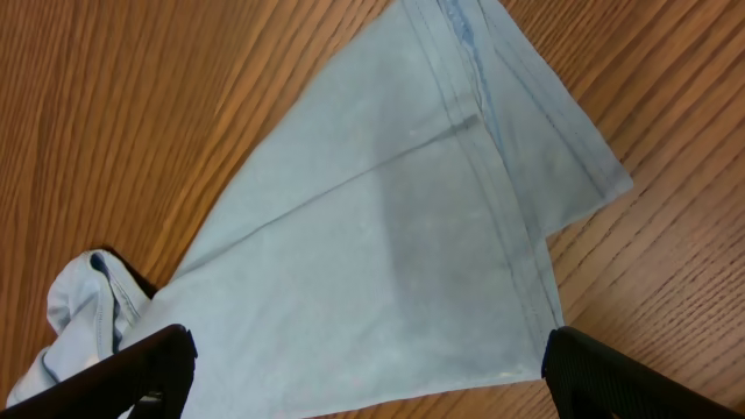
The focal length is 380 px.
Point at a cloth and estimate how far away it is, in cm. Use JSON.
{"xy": [361, 295], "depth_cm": 24.7}
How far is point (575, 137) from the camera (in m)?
0.194
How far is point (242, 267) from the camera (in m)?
0.263
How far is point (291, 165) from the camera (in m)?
0.234
